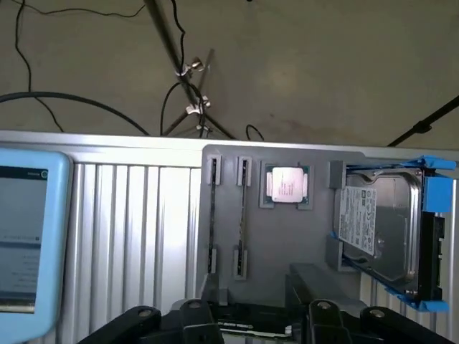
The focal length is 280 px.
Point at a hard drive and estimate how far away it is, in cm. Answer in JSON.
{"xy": [391, 238], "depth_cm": 23.3}
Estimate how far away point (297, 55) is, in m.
1.233
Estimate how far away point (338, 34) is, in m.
1.245
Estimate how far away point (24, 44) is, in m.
1.181
